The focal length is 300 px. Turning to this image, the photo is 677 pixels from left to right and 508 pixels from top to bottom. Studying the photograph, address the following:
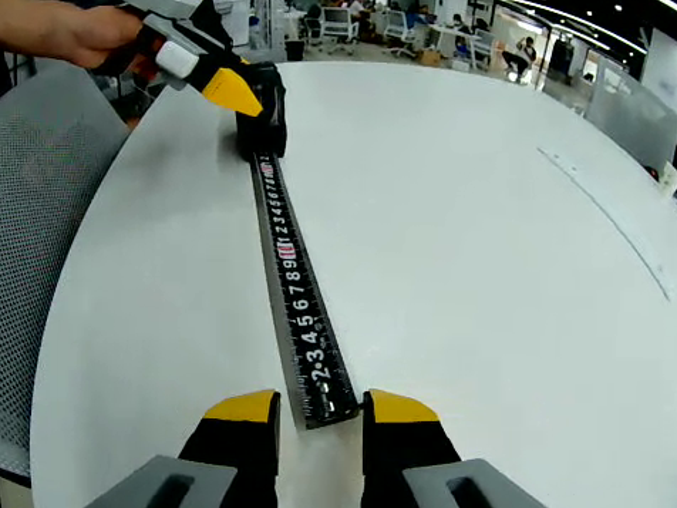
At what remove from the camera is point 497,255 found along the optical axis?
0.207 metres

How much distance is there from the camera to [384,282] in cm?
18.3

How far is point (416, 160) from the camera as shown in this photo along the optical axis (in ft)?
0.934

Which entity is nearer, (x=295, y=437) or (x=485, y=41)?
(x=295, y=437)

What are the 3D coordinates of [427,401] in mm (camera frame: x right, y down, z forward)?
(46, 75, 135)

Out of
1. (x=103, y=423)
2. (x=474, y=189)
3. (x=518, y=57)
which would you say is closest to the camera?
(x=103, y=423)

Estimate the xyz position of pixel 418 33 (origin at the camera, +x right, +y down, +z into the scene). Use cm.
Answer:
(131.7, -343.7, 368.0)

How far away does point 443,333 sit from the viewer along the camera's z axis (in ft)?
0.532

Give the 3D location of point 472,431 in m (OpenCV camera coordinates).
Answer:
(0.070, 0.092, 0.124)

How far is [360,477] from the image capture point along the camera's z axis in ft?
0.354

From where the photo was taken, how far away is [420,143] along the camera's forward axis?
12.32 inches

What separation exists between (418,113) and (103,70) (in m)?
0.387

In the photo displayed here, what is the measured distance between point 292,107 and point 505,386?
37.5cm

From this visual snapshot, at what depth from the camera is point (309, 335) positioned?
0.141 m

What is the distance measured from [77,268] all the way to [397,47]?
4937 millimetres

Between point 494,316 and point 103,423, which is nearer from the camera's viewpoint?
point 103,423

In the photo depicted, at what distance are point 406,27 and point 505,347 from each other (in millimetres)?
5079

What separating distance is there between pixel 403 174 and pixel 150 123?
344 millimetres

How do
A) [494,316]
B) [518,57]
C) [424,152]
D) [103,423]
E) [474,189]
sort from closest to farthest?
[103,423] → [494,316] → [474,189] → [424,152] → [518,57]

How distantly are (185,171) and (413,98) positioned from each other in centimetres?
35.6

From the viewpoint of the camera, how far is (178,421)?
114mm

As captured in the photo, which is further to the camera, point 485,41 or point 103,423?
point 485,41

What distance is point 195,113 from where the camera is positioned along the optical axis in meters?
0.346
